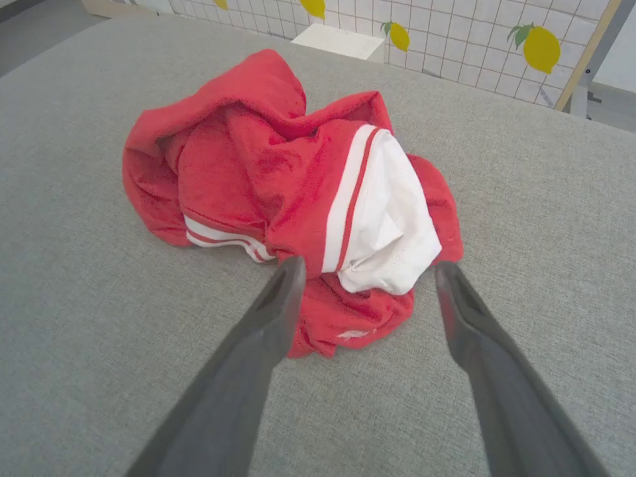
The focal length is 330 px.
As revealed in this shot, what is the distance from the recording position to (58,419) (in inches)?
8.40

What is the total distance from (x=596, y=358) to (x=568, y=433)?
0.595 ft

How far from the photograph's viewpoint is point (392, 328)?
0.632 feet

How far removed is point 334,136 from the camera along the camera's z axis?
0.207 meters

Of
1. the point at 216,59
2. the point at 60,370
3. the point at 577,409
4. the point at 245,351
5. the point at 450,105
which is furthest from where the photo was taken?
the point at 216,59

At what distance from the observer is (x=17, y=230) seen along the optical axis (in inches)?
11.46

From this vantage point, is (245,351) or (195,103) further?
(195,103)

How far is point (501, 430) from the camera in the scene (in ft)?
0.198

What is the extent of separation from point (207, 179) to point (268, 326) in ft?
0.498

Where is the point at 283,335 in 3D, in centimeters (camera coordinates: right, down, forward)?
(-0.9, 2.5, 8.7)

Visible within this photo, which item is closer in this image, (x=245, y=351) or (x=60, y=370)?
(x=245, y=351)

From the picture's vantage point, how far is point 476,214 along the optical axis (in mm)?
240

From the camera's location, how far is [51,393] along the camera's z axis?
22.2cm

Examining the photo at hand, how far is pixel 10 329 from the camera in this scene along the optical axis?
24.8cm

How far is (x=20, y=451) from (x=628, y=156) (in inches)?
20.32

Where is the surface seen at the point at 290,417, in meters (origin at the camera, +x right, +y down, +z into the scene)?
(-0.015, 0.103, 0.190)

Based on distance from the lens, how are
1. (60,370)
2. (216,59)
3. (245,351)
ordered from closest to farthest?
(245,351)
(60,370)
(216,59)

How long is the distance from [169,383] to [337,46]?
88.5 centimetres

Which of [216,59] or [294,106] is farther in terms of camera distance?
[216,59]

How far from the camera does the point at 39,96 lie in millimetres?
403

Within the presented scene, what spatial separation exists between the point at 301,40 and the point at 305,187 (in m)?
0.865

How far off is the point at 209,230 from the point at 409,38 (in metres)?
0.834

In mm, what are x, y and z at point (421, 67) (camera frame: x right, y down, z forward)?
(278, -459, 842)
